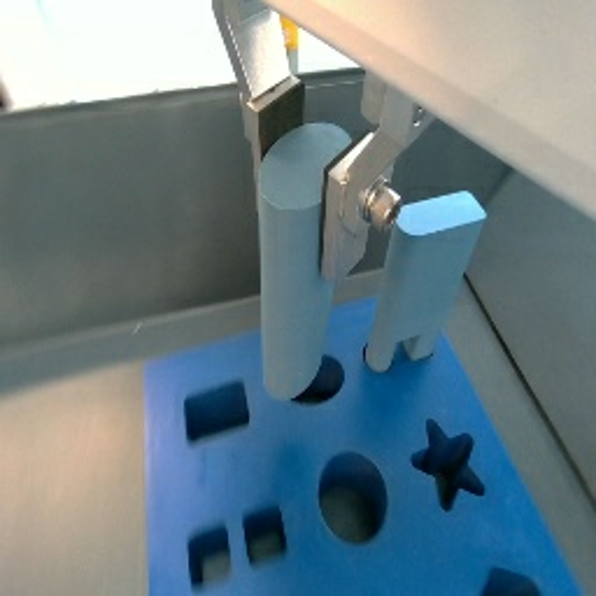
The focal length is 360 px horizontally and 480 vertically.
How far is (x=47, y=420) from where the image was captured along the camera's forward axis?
0.297 meters

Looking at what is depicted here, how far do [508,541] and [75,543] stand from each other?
0.283m

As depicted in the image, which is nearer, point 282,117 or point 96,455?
point 282,117

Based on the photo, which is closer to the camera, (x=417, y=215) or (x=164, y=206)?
(x=417, y=215)

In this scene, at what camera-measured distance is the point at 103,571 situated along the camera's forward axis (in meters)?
0.244

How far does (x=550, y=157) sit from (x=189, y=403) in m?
0.244

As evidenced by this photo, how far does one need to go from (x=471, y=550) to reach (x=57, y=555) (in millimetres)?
270

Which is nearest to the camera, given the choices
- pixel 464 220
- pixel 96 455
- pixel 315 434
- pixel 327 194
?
pixel 327 194

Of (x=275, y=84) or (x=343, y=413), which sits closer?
(x=275, y=84)

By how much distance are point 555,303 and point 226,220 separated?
29.4cm

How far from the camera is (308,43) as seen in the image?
34.5cm

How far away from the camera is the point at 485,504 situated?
223mm

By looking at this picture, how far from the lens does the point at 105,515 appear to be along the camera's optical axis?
262 mm

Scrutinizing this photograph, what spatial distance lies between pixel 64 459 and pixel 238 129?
0.241 meters

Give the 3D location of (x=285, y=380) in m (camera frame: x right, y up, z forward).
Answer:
(-0.003, -0.033, 0.194)

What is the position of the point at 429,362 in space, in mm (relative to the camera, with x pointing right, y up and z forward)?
(104, -36, 274)

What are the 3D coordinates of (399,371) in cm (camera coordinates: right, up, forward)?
(8.0, -4.1, 27.0)

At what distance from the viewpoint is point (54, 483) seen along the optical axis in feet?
0.893

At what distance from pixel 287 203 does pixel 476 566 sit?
194 mm

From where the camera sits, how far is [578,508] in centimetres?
27.1

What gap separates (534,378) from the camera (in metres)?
0.315

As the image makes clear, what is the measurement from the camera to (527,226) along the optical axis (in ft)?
1.134

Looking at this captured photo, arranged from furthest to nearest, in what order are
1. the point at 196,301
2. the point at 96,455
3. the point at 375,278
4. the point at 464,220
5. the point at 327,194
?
the point at 375,278 → the point at 196,301 → the point at 96,455 → the point at 464,220 → the point at 327,194
